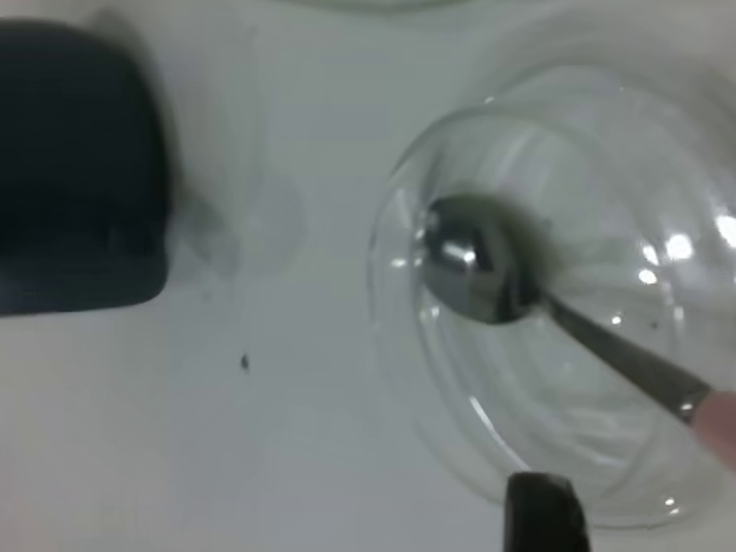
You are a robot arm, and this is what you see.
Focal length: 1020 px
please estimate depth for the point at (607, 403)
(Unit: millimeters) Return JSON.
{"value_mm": 199}
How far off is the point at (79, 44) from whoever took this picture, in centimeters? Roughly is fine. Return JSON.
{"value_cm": 31}
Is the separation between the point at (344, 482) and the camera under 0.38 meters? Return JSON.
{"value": true}
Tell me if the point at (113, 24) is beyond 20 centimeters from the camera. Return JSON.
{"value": true}
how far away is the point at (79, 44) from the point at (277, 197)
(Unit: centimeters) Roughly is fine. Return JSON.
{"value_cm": 9}
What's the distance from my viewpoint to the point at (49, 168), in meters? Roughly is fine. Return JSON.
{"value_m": 0.29}
